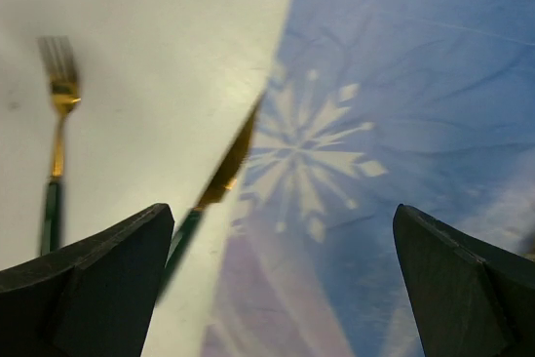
In the direction the fingers point, how far is the knife at column 220, row 179 ahead of the jaws?
[A] 68.1 cm
[B] 17.9 cm
[C] 9.2 cm
[D] 34.9 cm
[C] 9.2 cm
Where does the knife at column 220, row 179 sit laterally compared with the fingertips?
[A] right 4.4 cm
[B] left 4.4 cm
[B] left 4.4 cm
How far ahead, along the approach direction, is the fork at column 57, row 149 from the gripper fingers?
[A] 11.4 cm
[B] 6.8 cm
[C] 4.1 cm
[D] 19.0 cm
[A] 11.4 cm
Give the horizontal offset in the image from the fingertips to the fork at column 57, row 149.
[A] left 17.2 cm
[B] right 17.2 cm
[A] left 17.2 cm
